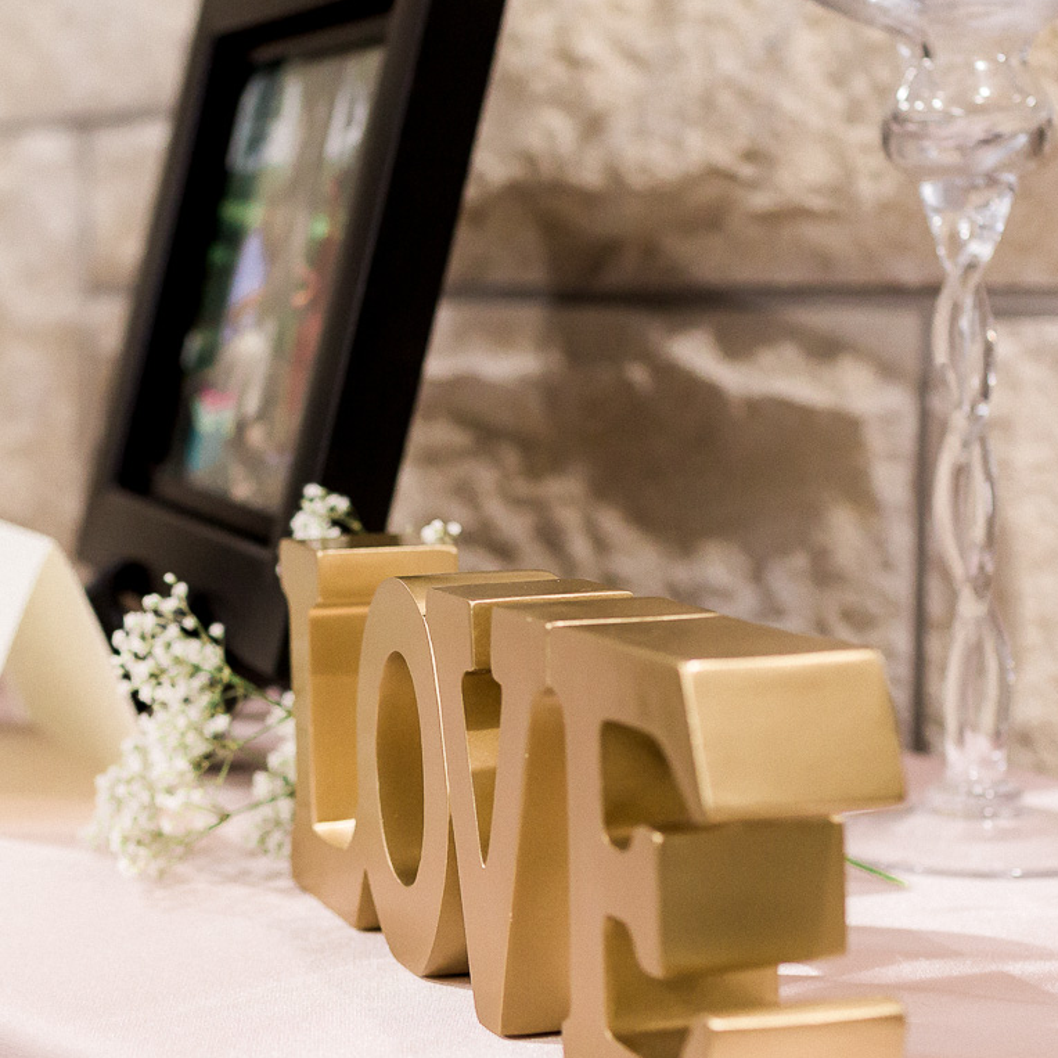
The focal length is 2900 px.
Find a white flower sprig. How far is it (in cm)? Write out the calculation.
Position in the image: (208, 724)
Edge pixels: (128, 874), (323, 489)
Size in the image = √((323 - 128)² + (874 - 489)²) = 432 px
Physical size ≈ 14.2 cm
Depth = focal length × physical size / size in the image = 2900 × 14.2 / 432 = 95.3 cm
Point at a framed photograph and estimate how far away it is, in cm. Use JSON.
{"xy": [298, 237], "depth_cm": 110.8}
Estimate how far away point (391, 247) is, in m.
1.00
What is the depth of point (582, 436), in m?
1.24
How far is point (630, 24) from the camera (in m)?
1.22
